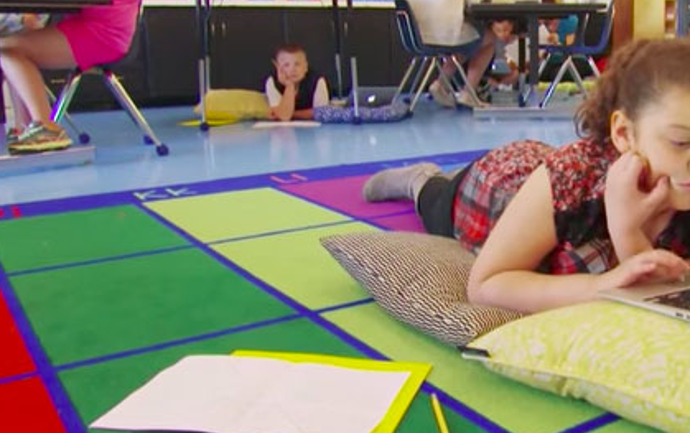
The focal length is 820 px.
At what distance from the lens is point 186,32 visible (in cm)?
520

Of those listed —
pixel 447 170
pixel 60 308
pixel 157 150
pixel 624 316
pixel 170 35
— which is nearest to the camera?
pixel 624 316

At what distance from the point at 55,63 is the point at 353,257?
2.13 metres

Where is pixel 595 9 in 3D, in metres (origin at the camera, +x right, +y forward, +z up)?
(1.30, 4.14, 1.08)

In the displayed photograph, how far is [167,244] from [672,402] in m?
1.26

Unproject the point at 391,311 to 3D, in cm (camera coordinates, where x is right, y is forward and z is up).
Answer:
(8, 135, -16)

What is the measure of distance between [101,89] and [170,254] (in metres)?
3.53

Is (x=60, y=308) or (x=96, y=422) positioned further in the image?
(x=60, y=308)

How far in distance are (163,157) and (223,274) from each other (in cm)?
167

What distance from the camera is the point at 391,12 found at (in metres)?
5.82

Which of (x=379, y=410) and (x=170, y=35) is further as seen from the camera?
(x=170, y=35)

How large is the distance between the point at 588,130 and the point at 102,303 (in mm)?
889

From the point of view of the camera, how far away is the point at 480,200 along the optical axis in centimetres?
154

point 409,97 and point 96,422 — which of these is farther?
point 409,97

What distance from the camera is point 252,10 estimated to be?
5.35m

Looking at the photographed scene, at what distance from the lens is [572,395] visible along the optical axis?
1041 millimetres

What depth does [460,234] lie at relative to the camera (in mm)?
1662

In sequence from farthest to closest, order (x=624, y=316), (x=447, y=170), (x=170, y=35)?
(x=170, y=35) → (x=447, y=170) → (x=624, y=316)

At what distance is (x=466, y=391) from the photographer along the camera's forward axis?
3.57ft

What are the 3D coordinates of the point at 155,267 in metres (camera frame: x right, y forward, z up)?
(-0.39, 1.71, -0.10)

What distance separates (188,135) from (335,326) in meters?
2.68

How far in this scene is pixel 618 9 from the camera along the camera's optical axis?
20.6ft

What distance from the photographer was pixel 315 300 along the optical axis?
1.48 m
